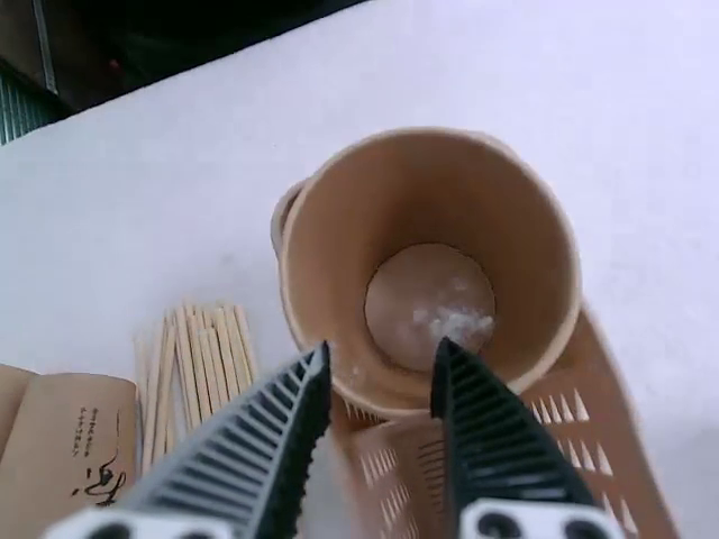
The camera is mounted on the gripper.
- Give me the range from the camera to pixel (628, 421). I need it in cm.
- Roughly 13.6 cm
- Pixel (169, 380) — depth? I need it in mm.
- Roughly 274 mm
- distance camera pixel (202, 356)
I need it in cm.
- Roughly 27.7 cm
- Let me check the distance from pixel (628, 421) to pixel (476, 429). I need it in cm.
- Roughly 5.9 cm
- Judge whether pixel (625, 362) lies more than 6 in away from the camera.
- Yep
